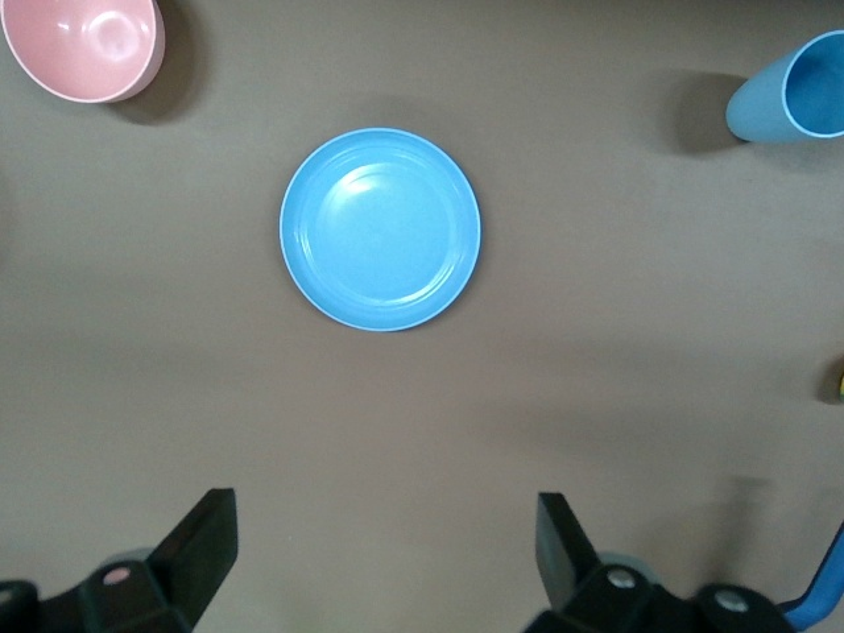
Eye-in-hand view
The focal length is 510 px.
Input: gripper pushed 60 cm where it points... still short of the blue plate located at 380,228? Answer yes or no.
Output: No
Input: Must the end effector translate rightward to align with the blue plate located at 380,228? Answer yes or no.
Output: No
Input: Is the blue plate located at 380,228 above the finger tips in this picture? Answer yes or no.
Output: Yes
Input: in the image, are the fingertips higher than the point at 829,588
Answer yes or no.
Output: Yes
